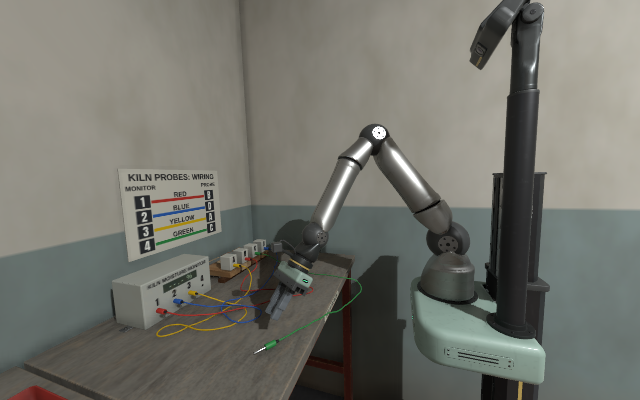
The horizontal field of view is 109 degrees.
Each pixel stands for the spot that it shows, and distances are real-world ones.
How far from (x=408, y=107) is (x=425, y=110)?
75mm

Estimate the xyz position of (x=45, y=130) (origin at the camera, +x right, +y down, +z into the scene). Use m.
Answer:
(-0.679, -0.172, 0.573)

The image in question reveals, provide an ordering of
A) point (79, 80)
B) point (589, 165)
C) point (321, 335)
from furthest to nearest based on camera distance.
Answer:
point (321, 335), point (589, 165), point (79, 80)

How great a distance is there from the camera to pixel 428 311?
2.004 ft

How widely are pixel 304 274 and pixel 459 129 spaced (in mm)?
916

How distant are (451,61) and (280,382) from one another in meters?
1.266

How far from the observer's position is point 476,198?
3.326 ft

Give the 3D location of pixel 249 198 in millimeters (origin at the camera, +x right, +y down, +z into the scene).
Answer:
(-416, -9, 1367)

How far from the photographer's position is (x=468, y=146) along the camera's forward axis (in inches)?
39.48

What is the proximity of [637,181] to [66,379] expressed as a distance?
179.0 cm

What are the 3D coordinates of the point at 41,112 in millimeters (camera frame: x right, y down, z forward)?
(-681, -214, 566)

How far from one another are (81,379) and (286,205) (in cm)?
94.5

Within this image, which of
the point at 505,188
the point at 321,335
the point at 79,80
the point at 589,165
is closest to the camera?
the point at 505,188

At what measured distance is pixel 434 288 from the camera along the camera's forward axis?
0.673 m

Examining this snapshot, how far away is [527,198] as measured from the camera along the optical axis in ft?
1.600

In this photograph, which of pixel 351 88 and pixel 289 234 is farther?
pixel 289 234

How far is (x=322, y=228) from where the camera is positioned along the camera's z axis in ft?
2.072

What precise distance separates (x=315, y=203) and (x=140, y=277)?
790mm

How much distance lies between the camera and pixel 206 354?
544 mm

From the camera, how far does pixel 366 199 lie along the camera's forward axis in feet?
3.819

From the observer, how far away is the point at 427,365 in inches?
45.50

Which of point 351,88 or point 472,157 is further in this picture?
point 351,88

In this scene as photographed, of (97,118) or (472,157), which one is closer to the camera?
(97,118)
